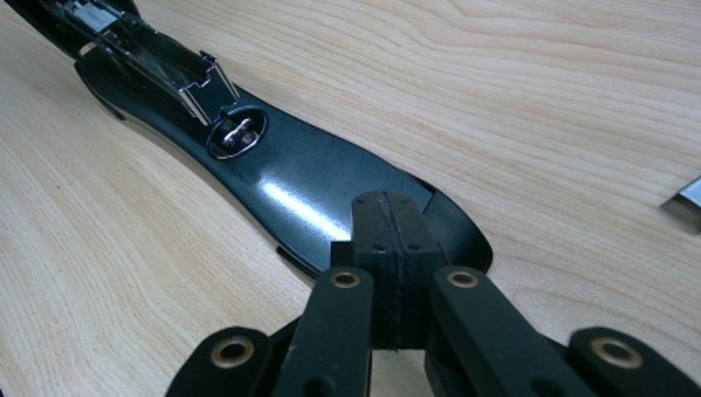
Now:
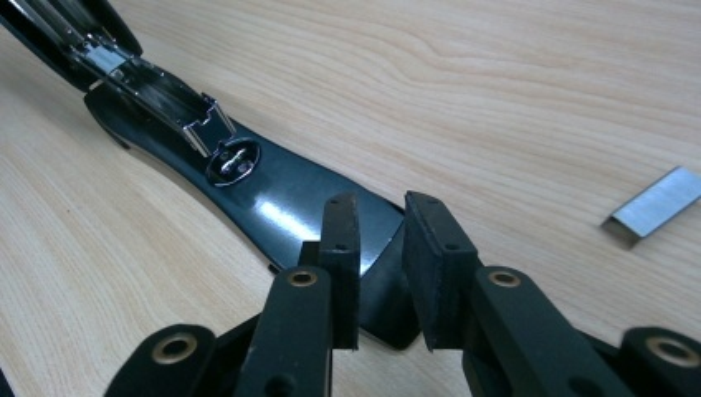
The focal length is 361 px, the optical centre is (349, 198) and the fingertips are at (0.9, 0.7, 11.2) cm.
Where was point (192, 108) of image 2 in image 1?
[191, 72]
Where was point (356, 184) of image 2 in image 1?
[375, 156]
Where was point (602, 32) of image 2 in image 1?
out of view
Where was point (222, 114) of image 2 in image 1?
[224, 77]
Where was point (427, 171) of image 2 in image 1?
[455, 143]
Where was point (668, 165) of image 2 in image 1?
out of view
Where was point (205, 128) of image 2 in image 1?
[205, 91]
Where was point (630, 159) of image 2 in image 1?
[694, 130]
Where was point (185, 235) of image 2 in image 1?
[184, 214]
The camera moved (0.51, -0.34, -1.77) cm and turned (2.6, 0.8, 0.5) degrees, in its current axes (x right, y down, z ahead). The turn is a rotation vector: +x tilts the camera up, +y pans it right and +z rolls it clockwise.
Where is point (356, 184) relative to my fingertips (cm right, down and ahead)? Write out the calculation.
Match in image 1: (375, 156)
Lens distortion: small
With the camera's turn undone = (375, 156) rotated by (-2.6, -0.8, -0.5) degrees = (370, 172)
Parallax in x = 370 - 356 = 14 px
Pixels from centre = 370 - 349 = 21 px
Depth = (focal length * move right - pixels from centre * move ahead) / parallax = (361 * 0.51 - 21 * (-1.77)) / 14 = (184.11 - (-37.17)) / 14 = 221.28 / 14 = 15.8 cm
Right of the camera = (x - centre x) * depth / focal length = (356 - 349) * 15.8 / 361 = 0.3 cm
Down from the camera = (y - centre y) * depth / focal length = (184 - 198) * 15.8 / 361 = -0.6 cm
Offset = (right, down, depth) - fingertips = (0.3, -0.6, 15.8) - (0.9, 0.7, 11.2) = (-0.6, -1.3, 4.6) cm
If I closed now, would that point be between the fingertips? no
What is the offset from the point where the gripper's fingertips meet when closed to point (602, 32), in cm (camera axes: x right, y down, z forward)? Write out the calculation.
Match in image 1: out of view, so can't triangulate
Depth by eye ≈ 19.2 cm
Right of the camera ≈ 13.6 cm
Down from the camera ≈ -8.9 cm
Offset = (right, down, depth) - fingertips = (13.6, -8.9, 19.2) - (0.9, 0.7, 11.2) = (12.7, -9.6, 8.0) cm
If I closed now, would that point be between the fingertips? no
